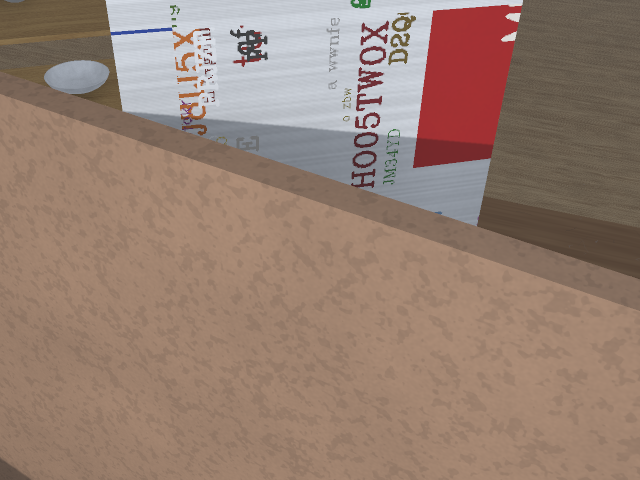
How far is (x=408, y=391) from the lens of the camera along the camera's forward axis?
0.121 metres

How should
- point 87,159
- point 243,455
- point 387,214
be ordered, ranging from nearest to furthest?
point 387,214, point 87,159, point 243,455

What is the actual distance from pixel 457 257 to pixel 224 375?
0.203 ft

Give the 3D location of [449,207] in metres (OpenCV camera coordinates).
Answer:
(0.027, -0.007, 0.159)

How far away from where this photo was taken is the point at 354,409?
0.131 m

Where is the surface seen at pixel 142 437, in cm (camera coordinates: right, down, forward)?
(-4.2, 4.6, 17.6)

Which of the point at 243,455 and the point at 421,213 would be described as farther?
the point at 243,455

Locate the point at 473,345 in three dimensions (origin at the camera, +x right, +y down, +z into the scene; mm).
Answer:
(22, 15, 108)

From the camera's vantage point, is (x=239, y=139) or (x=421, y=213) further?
(x=239, y=139)

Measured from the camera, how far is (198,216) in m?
0.122

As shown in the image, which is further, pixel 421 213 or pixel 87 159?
pixel 87 159

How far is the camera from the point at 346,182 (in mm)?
147

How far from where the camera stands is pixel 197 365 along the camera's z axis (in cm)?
14.7

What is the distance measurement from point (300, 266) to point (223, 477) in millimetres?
73

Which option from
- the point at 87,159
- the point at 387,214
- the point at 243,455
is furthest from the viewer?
the point at 243,455

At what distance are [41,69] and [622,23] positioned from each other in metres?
1.844

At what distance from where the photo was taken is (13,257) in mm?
158

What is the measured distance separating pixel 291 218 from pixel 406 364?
0.097 ft

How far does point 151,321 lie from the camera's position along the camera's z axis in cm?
14.6

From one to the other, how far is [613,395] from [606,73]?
2.308m

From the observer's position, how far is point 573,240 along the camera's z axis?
0.376 meters

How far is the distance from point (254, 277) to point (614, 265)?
11.15 inches

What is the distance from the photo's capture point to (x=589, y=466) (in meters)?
0.111
